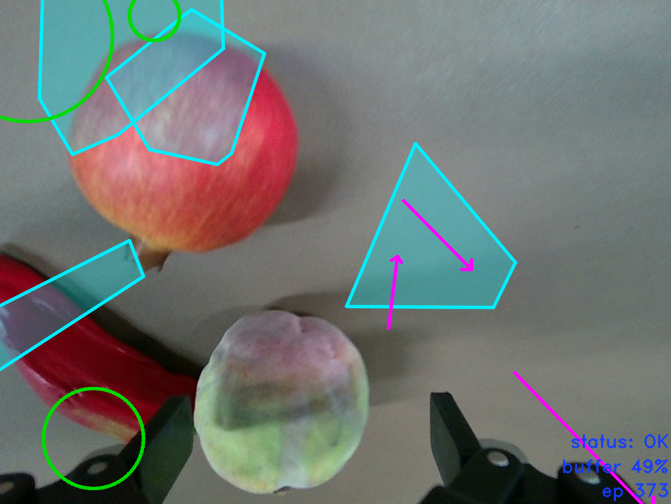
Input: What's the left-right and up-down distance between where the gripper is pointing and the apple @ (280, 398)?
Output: Left 11 mm; up 8 mm.
